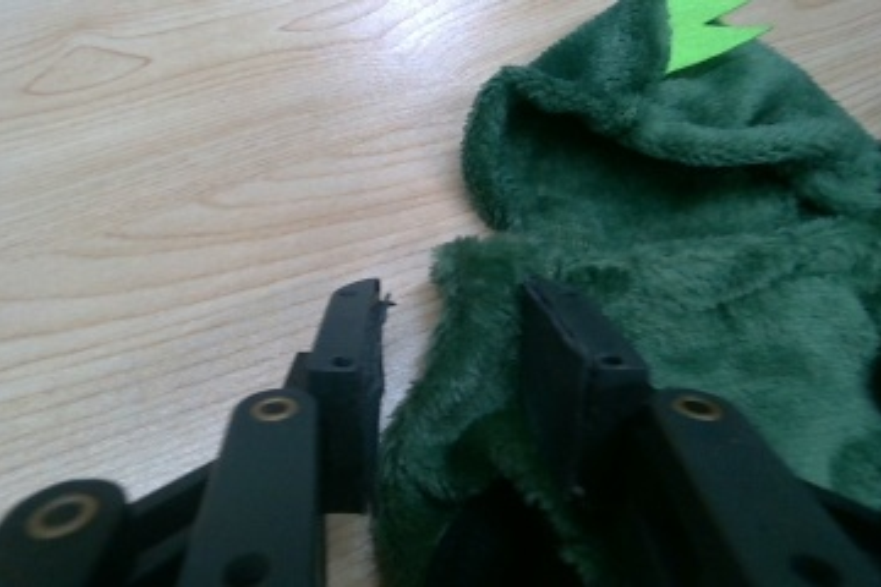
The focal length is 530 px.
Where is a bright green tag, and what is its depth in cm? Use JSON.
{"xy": [703, 40], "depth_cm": 13.4}
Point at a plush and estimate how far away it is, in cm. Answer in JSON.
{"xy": [688, 189], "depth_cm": 11.6}
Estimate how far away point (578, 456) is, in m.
0.071
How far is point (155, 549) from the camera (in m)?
0.062
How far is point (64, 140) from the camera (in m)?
0.129
